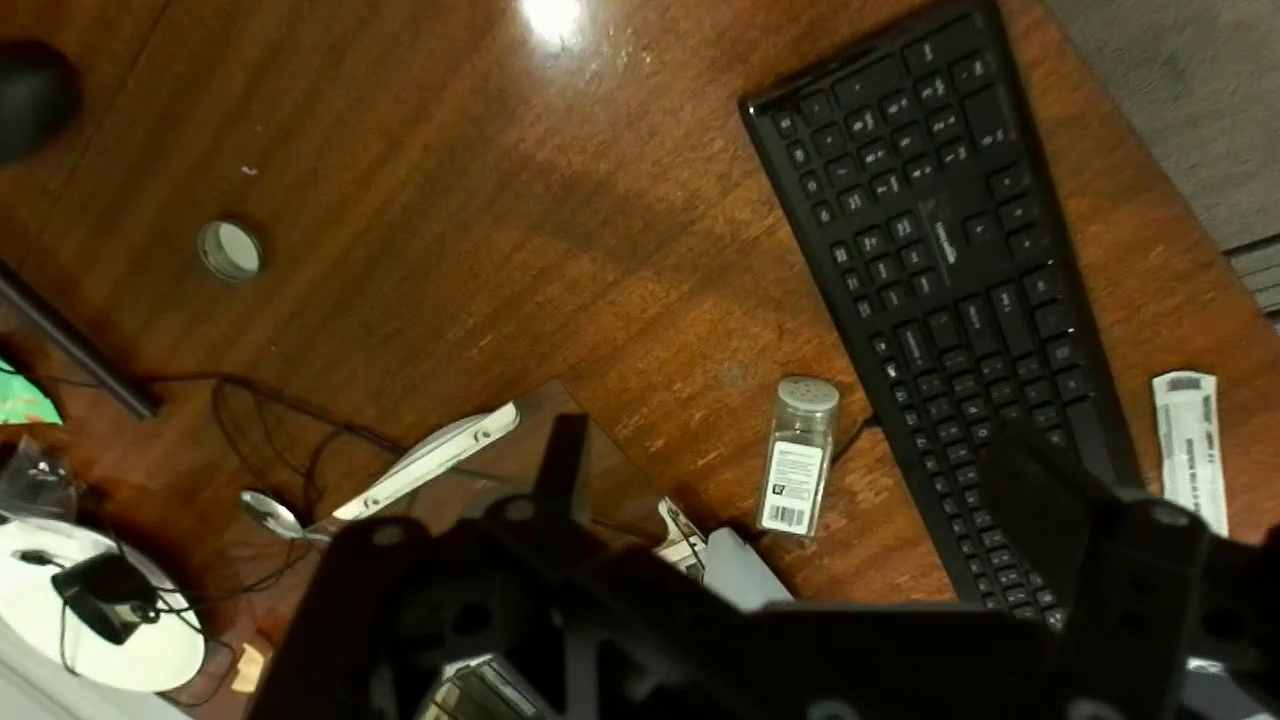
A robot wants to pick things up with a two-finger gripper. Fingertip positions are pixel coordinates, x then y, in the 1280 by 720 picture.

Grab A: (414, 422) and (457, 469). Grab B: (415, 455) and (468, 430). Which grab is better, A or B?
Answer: A

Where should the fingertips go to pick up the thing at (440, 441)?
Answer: [[427, 413], [467, 465]]

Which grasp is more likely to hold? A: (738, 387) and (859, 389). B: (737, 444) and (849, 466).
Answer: B

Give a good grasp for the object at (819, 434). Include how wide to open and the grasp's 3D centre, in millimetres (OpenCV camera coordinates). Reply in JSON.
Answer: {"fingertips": [[749, 443], [840, 456]], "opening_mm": 63, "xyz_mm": [103, 60, 507]}

